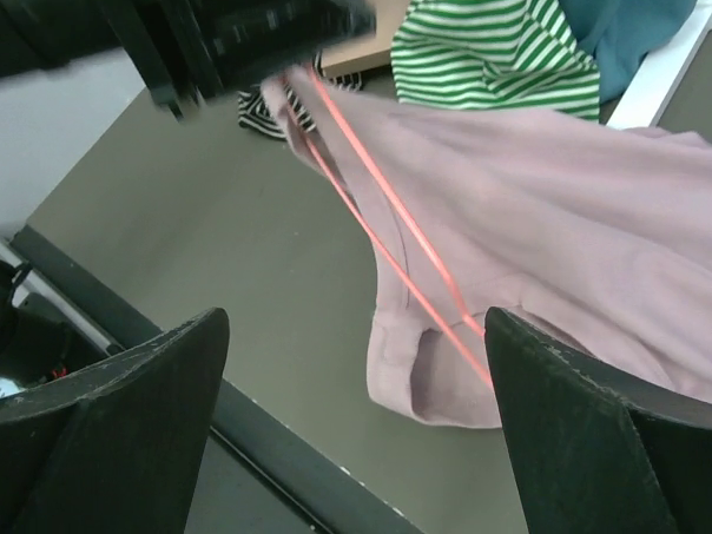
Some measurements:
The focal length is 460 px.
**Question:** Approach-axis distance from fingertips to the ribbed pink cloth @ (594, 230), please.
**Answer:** about 12.1cm

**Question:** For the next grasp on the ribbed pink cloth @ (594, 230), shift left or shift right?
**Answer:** right

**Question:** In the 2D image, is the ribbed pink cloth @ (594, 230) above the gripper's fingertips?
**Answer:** yes

